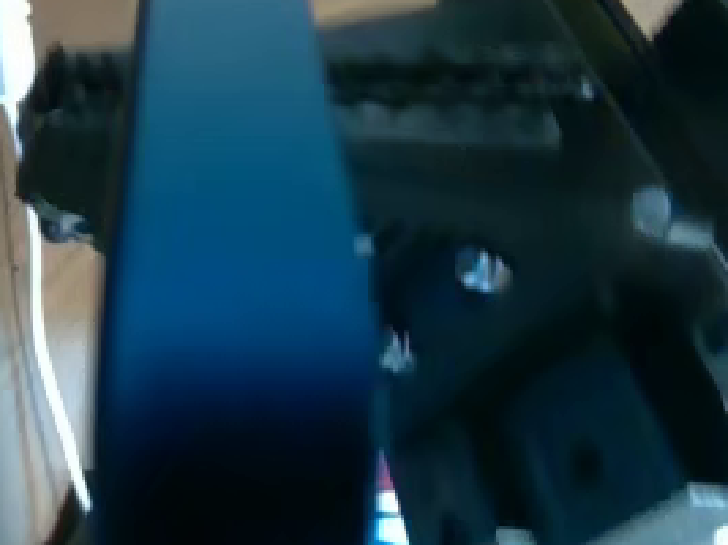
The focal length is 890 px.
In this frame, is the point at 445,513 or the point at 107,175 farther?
the point at 445,513

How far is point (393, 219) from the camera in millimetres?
120

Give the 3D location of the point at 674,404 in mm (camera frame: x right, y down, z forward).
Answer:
(43, 18, 135)

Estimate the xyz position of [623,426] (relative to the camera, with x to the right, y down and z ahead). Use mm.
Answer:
(36, 22, 138)

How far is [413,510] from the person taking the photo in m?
0.150

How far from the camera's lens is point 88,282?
689 mm

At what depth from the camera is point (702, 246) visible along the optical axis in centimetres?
13.1

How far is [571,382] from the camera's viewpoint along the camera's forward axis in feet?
0.468

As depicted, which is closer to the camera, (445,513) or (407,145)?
(407,145)

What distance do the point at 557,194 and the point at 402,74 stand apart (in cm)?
2.7

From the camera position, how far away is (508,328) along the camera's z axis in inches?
5.35

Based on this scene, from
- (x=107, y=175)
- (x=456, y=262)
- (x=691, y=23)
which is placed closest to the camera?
(x=107, y=175)

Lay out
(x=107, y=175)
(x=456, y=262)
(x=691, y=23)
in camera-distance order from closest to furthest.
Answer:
(x=107, y=175) → (x=456, y=262) → (x=691, y=23)

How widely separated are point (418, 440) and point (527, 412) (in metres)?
0.017

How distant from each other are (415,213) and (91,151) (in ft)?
0.142

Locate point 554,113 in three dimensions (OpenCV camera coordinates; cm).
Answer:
(2.6, -2.3, 13.3)

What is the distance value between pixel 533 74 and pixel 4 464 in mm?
478

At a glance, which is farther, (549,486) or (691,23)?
(691,23)

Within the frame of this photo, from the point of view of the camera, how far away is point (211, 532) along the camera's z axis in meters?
0.057

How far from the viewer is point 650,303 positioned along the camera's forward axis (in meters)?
0.136

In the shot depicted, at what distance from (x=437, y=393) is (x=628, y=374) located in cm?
2.8

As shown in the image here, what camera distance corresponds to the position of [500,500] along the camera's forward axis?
141 millimetres
